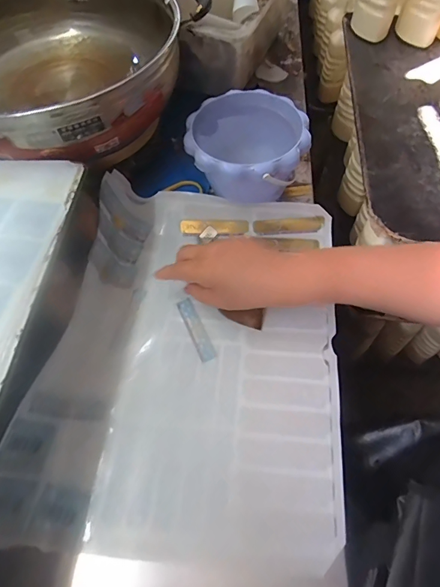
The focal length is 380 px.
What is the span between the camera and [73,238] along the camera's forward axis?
41.0cm

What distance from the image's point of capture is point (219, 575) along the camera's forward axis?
14.63 inches

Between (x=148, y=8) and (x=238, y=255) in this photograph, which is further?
(x=148, y=8)

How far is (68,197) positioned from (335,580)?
435 millimetres

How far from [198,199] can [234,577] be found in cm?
41.4

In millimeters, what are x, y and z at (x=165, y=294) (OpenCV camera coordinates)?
(-68, -1, 495)

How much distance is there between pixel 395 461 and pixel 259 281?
23.7cm

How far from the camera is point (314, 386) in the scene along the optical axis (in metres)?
0.431

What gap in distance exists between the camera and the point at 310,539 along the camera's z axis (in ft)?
1.210

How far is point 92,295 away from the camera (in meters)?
0.446

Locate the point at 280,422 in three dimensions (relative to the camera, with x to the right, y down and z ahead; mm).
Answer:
(65, 133, 416)

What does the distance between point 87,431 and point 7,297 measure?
0.164 m

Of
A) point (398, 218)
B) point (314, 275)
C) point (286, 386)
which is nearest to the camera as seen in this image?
point (314, 275)

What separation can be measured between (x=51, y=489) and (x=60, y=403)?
3.03 inches

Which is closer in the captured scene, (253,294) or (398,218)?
(253,294)

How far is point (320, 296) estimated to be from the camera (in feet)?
1.311

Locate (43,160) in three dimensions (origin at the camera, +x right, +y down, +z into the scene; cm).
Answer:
(-19.7, -15.0, 43.3)

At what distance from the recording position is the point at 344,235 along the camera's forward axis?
0.875m

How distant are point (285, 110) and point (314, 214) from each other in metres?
0.148

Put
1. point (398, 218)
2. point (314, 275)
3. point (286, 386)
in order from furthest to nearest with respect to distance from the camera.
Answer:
point (398, 218) > point (286, 386) > point (314, 275)

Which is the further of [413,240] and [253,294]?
[413,240]

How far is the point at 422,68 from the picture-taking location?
65.0 centimetres

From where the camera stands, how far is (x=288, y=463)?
0.398m
